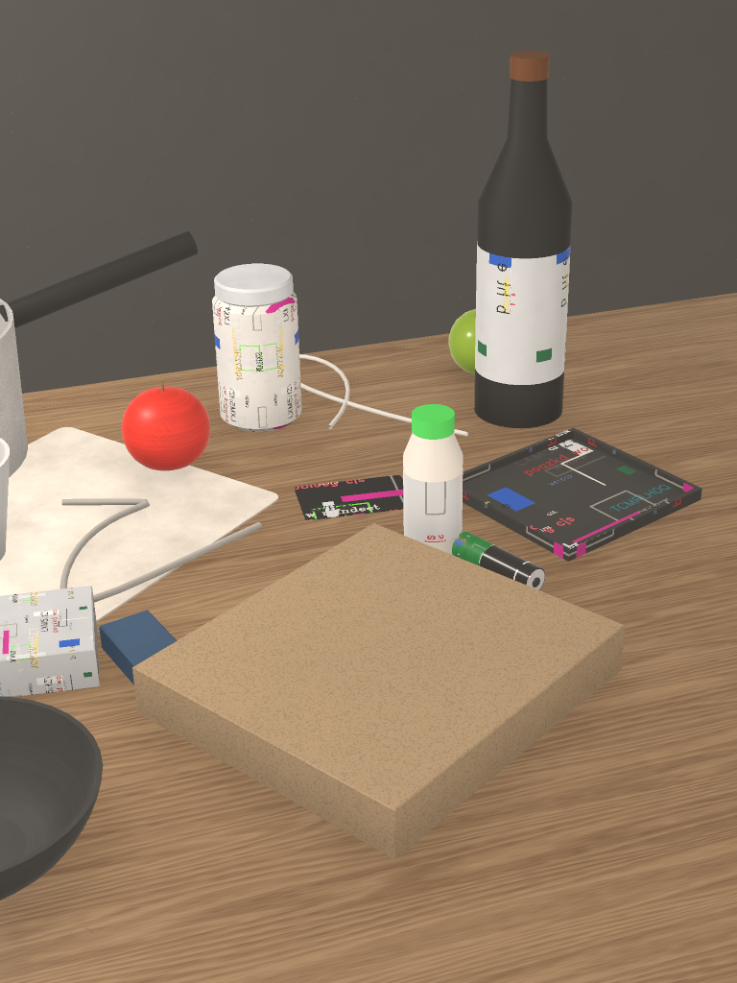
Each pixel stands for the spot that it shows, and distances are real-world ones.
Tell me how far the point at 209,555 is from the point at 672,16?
954mm

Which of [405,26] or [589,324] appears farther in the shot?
[405,26]

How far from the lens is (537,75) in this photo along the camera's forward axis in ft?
3.759

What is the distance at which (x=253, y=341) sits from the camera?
1.219 m

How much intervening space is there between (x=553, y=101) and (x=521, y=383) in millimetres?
577

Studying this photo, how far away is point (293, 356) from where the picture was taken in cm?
124.5

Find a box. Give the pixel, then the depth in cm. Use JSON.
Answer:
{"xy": [380, 683], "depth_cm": 88.7}

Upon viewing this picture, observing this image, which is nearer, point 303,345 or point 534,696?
point 534,696

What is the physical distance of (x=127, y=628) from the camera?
0.972 meters

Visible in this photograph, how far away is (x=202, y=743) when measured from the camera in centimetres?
88.7

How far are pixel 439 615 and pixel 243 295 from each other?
1.234 feet

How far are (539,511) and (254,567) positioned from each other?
8.75 inches

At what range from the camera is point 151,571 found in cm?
105.8

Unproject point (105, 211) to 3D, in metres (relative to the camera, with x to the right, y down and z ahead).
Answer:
(-0.280, -0.297, 1.593)

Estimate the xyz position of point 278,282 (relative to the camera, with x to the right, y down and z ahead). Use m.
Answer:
(-0.073, -0.169, 1.215)

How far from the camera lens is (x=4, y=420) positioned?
3.858ft

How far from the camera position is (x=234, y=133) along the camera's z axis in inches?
62.91
